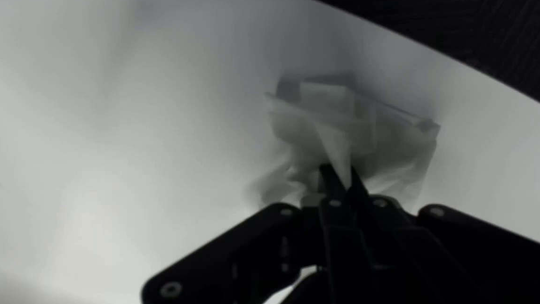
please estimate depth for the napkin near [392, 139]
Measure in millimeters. 165 mm
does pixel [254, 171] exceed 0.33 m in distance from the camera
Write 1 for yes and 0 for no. 0
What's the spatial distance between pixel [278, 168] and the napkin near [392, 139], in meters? 0.057 m
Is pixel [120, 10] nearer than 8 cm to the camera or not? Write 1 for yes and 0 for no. 0
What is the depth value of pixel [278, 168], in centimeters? 17.1 cm
